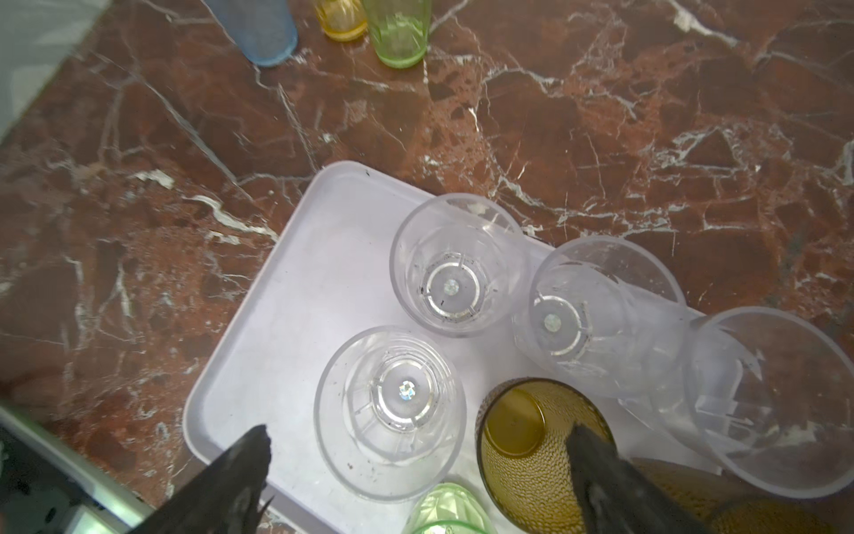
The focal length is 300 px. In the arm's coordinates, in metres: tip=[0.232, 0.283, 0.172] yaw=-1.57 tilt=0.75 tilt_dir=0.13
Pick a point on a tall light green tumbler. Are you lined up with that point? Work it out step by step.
Tall light green tumbler: at (398, 19)
Spot straight below the gripper: (436, 391)
Offset right in the picture ~ -0.023 m
Offset up in the picture ~ 0.309 m
Picture right, in the arm's axes = (cos(yaw), sin(yaw)) = (cos(-1.57), sin(-1.57)) = (0.001, -1.000)
Picture up, in the arm's axes = (-sin(yaw), cos(yaw)) = (1.000, 0.001)
Move = offset right * picture right + offset up * picture up = -0.023 * (0.001, -1.000) + 0.309 * (1.000, 0.001) = (0.309, 0.023) m
Goal = tip + move = (0.232, 0.283) + (0.309, 0.023) = (0.541, 0.306) m
Length of the move = sqrt(0.309**2 + 0.023**2) = 0.310 m
Lined up (within 0.02 m)? 0.310 >= 0.02, so no
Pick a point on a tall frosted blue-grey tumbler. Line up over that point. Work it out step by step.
Tall frosted blue-grey tumbler: at (256, 23)
Spot straight below the gripper: (436, 391)
Offset right in the picture ~ -0.169 m
Offset up in the picture ~ 0.332 m
Picture right, in the arm's axes = (cos(yaw), sin(yaw)) = (cos(-1.57), sin(-1.57)) = (0.001, -1.000)
Picture up, in the arm's axes = (-sin(yaw), cos(yaw)) = (1.000, 0.001)
Move = offset right * picture right + offset up * picture up = -0.169 * (0.001, -1.000) + 0.332 * (1.000, 0.001) = (0.332, 0.169) m
Goal = tip + move = (0.232, 0.283) + (0.332, 0.169) = (0.564, 0.452) m
Length of the move = sqrt(0.332**2 + 0.169**2) = 0.373 m
Already lined up (within 0.02 m)? 0.373 >= 0.02, so no
